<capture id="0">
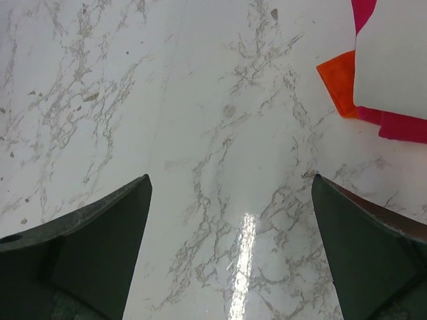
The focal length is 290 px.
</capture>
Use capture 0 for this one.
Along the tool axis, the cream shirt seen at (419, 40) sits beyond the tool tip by forty-four millimetres.
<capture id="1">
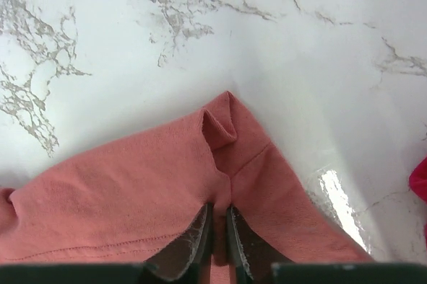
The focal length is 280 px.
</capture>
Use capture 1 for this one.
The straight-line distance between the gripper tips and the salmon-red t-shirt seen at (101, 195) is sixty-three millimetres.
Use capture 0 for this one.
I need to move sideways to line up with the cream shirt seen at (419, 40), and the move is ninety-one millimetres right.
